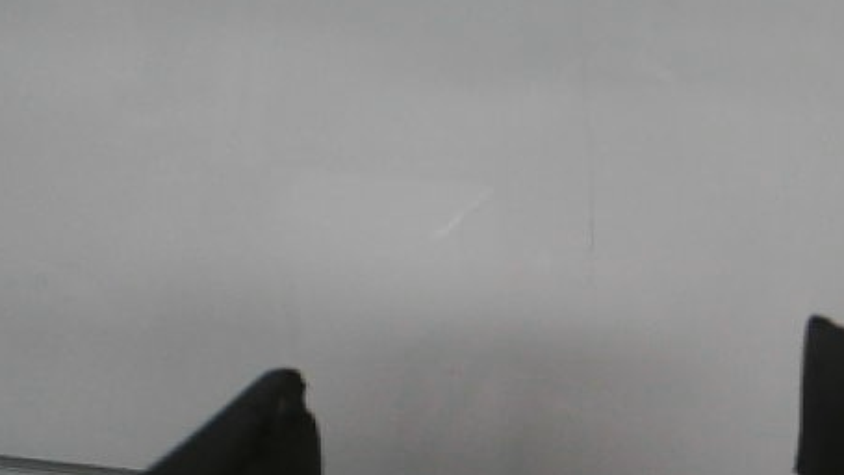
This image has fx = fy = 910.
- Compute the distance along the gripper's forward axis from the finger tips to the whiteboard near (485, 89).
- 0.188 m
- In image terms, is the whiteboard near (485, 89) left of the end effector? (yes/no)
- yes
